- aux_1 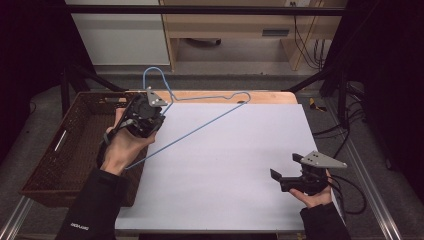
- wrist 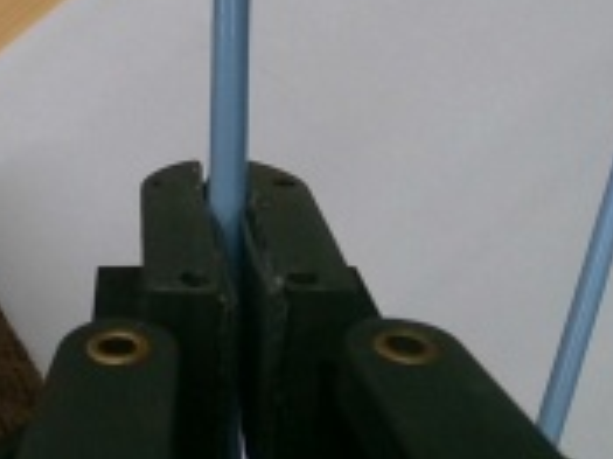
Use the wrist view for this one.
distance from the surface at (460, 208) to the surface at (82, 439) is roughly 30.1 cm
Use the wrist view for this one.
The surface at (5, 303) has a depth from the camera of 35.7 cm.
